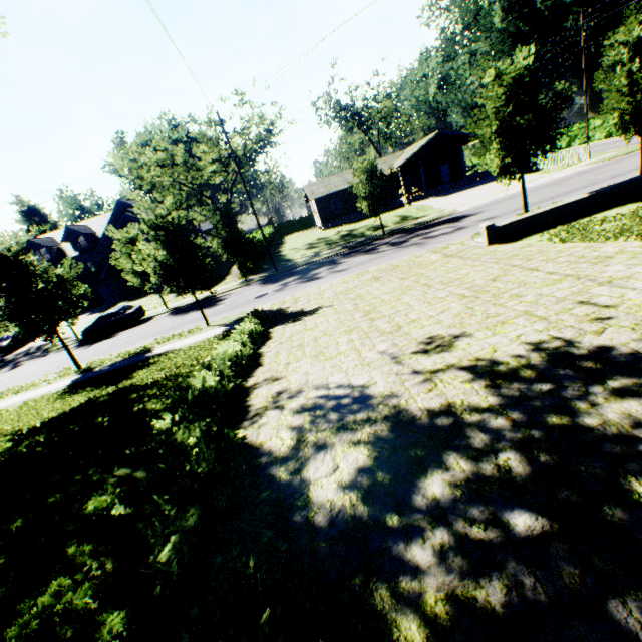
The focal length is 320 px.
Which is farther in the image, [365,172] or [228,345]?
[365,172]

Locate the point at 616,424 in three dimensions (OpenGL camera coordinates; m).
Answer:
(2.87, -1.01, -3.12)

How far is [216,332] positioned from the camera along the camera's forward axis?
48.6 feet

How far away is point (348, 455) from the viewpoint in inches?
152

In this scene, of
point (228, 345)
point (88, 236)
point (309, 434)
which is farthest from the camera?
point (88, 236)

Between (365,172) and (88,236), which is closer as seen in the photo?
(365,172)

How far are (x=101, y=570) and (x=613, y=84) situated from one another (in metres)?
24.4

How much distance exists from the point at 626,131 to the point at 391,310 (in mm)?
16909

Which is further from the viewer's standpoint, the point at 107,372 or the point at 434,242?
the point at 434,242

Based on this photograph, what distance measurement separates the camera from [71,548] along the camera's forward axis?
3.30m

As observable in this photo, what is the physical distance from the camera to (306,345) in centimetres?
850

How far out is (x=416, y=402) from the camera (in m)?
4.36

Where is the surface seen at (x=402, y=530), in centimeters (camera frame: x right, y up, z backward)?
(72, -185, -284)

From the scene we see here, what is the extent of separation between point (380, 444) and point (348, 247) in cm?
2396

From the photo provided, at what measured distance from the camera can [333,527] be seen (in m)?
3.07

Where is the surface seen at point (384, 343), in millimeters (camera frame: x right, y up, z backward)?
(1342, -475, -6762)

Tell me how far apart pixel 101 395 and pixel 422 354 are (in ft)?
31.4

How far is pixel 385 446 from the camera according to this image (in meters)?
3.80

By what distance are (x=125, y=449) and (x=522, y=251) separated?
39.9 feet

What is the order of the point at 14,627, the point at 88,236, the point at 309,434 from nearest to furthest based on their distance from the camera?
1. the point at 14,627
2. the point at 309,434
3. the point at 88,236

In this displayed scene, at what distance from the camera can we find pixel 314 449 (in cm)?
414

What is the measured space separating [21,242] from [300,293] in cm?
1333

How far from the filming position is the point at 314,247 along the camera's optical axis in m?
32.4
